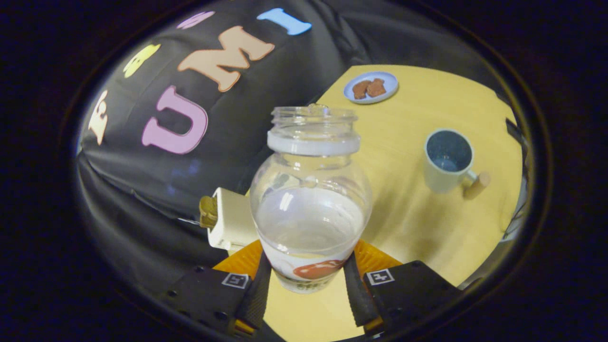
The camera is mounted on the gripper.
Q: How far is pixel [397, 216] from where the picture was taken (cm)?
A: 22
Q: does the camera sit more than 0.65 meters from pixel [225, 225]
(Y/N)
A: N
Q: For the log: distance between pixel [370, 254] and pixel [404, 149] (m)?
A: 0.26
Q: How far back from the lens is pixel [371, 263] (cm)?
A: 8
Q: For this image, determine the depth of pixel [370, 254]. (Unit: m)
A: 0.10
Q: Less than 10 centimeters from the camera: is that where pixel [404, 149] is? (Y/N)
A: N
